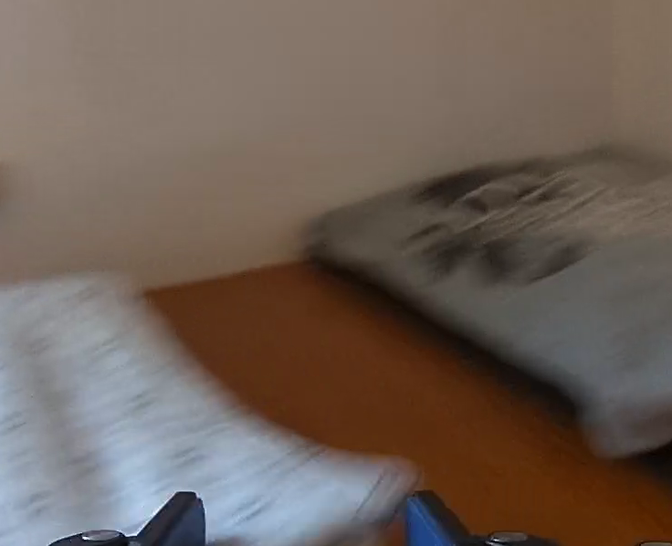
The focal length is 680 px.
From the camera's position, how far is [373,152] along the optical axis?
55.7 cm

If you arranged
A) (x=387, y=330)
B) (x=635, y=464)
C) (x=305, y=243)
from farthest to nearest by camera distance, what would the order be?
(x=305, y=243) > (x=387, y=330) > (x=635, y=464)

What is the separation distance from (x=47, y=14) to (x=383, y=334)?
1.048 feet

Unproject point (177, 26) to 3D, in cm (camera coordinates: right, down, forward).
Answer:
(-11.5, -18.5, 47.4)

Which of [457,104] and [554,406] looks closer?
[554,406]

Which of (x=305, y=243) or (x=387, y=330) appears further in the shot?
(x=305, y=243)

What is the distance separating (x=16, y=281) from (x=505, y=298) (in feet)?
1.113

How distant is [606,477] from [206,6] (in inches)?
16.57

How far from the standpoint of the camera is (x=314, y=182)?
0.543 metres

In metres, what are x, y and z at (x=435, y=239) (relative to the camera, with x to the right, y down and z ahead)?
(0.061, -0.021, 0.418)

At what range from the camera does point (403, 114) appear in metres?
0.556

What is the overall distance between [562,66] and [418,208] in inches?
9.43

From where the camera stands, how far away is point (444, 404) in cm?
30.7

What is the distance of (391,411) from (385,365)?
0.047m

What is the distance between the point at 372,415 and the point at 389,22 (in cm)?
35.6

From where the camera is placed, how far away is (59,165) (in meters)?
0.455

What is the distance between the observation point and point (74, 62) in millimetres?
443

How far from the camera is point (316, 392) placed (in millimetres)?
329

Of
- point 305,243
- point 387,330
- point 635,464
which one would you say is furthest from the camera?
point 305,243

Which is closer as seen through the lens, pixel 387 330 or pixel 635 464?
pixel 635 464

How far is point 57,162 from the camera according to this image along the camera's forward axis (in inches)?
17.88

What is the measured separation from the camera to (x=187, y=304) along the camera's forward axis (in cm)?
46.6

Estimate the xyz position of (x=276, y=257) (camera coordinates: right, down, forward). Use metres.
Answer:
(-0.047, -0.013, 0.537)
